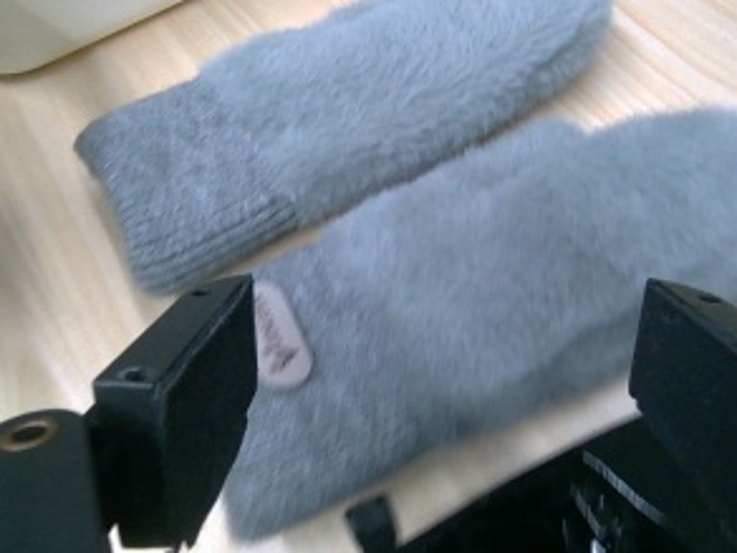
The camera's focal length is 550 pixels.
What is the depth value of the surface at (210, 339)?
It's roughly 78 millimetres from the lens.
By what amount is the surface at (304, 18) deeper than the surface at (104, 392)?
Approximately 209 millimetres.
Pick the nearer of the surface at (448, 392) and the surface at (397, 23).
The surface at (448, 392) is nearer the lens.
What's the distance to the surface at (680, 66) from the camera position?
234 millimetres.
